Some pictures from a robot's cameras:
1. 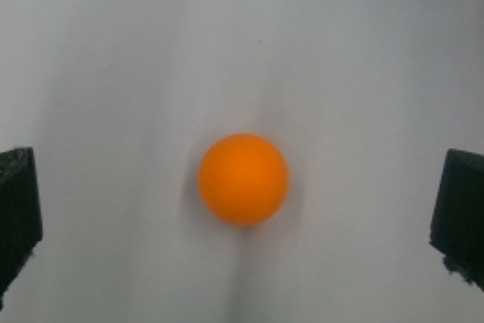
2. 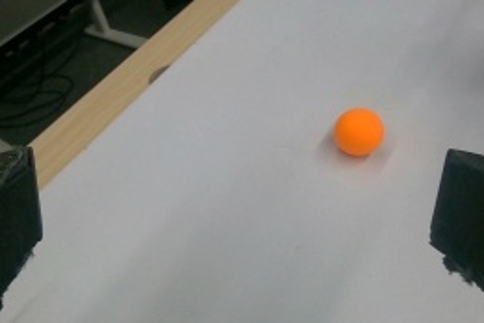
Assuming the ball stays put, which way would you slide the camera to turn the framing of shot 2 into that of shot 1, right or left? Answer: right
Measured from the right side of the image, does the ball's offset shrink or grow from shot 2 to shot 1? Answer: grow
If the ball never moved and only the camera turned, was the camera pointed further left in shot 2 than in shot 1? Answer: yes
